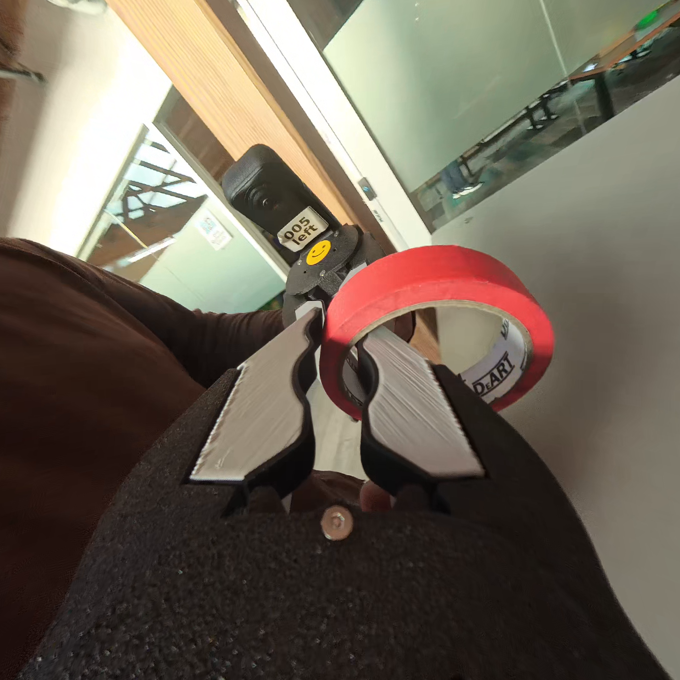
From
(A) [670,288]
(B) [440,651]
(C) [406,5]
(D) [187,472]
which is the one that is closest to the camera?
(B) [440,651]

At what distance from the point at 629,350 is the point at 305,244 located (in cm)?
25.1

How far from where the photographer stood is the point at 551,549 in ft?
0.170

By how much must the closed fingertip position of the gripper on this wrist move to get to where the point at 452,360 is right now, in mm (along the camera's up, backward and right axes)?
(-35, -152, 120)

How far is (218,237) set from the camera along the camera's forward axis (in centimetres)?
242.3

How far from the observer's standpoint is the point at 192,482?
0.062m

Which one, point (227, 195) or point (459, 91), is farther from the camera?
point (459, 91)

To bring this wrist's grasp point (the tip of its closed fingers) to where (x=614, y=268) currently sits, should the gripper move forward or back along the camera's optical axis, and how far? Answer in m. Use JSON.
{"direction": "forward", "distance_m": 0.102}

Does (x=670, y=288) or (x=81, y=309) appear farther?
(x=81, y=309)

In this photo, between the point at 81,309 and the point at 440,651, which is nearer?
the point at 440,651

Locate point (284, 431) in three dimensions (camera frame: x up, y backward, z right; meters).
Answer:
(-0.024, -0.073, -0.014)

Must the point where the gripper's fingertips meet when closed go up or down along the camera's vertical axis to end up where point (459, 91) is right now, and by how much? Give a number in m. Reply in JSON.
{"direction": "up", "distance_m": 1.366}

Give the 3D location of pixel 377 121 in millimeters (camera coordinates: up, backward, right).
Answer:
(1328, -1735, 225)

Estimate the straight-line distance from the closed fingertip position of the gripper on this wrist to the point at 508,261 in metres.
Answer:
0.324

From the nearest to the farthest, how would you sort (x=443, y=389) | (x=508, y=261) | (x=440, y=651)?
(x=440, y=651)
(x=443, y=389)
(x=508, y=261)

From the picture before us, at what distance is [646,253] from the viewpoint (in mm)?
245

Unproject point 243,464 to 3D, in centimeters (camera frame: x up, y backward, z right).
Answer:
(-2.9, -6.5, -2.2)

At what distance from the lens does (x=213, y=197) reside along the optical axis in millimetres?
2159

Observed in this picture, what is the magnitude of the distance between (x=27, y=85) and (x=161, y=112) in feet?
3.231

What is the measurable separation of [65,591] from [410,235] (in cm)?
217.1

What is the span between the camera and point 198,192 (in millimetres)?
2427

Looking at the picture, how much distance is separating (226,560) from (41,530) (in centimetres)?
22.3

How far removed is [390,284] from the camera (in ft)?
0.324

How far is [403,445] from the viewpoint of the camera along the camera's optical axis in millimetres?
70

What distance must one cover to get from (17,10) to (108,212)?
1.189 m

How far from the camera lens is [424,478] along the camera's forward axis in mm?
63

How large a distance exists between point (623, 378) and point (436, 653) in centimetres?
22.8
